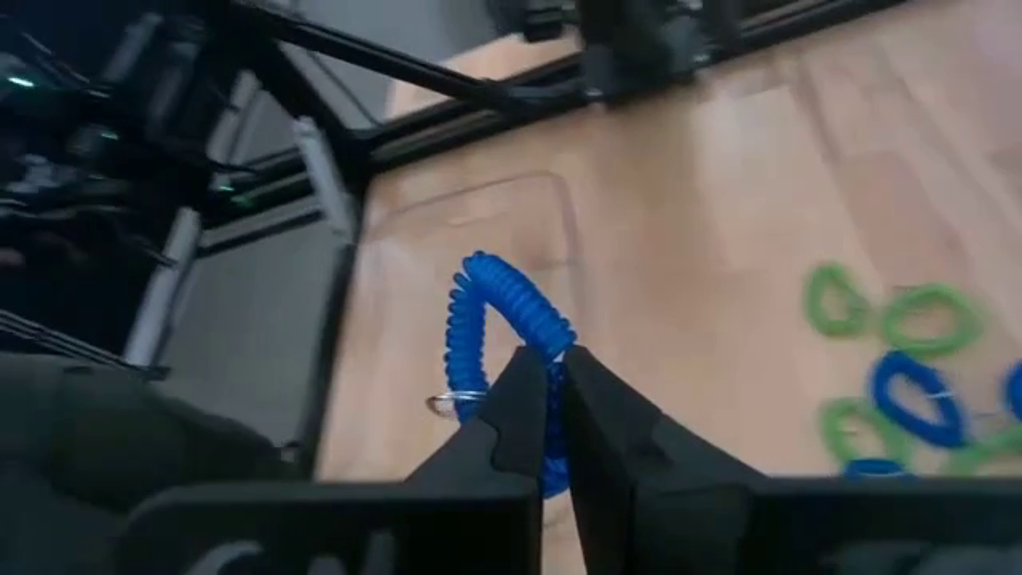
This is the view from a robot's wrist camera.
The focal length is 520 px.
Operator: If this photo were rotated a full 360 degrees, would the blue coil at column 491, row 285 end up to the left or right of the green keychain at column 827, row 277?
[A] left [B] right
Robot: [A] left
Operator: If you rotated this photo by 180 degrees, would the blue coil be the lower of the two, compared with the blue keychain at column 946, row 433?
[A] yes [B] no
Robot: [A] yes
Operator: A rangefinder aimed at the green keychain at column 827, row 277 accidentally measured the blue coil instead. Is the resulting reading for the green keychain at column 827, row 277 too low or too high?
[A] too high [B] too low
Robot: [B] too low
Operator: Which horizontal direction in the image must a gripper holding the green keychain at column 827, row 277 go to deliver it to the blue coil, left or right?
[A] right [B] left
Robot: [B] left
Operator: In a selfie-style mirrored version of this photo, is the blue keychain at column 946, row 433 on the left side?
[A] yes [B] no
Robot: [A] yes
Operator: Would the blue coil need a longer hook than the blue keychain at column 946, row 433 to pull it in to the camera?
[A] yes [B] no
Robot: [B] no
